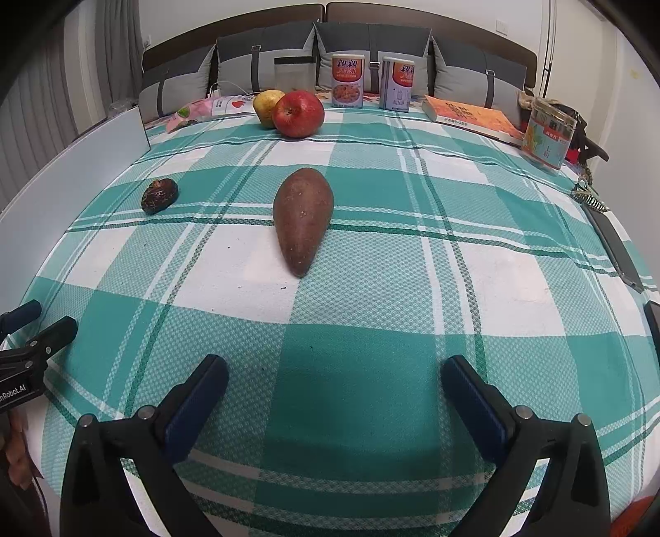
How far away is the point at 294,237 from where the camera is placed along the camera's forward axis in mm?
139

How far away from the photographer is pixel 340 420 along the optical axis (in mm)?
96

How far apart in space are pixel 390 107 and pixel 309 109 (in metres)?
0.256

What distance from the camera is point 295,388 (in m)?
0.104

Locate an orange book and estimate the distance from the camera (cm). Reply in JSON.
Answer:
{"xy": [470, 114], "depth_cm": 39.1}

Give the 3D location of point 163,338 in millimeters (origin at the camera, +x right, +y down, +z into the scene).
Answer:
(-94, 30, 116)

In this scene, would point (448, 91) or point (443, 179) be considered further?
point (448, 91)

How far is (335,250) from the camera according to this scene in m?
0.158

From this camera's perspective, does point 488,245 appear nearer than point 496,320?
No

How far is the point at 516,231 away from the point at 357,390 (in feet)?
0.628

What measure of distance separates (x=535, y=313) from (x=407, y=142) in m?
0.267

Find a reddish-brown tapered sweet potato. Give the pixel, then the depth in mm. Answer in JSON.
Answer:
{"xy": [302, 219], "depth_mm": 140}

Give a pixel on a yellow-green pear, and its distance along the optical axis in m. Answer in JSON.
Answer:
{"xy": [267, 108], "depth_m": 0.286}

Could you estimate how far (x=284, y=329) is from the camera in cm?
12.3

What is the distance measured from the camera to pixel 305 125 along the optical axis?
0.269 m

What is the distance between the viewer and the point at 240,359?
0.367ft

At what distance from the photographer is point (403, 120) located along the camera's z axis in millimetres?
366

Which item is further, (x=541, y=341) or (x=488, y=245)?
(x=488, y=245)

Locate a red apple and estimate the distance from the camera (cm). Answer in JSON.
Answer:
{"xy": [298, 112], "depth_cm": 25.8}

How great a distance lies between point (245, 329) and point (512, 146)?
0.561 meters

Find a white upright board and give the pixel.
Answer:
[83,174]

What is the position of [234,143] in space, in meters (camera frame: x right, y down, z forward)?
(-0.137, -0.195, 0.294)
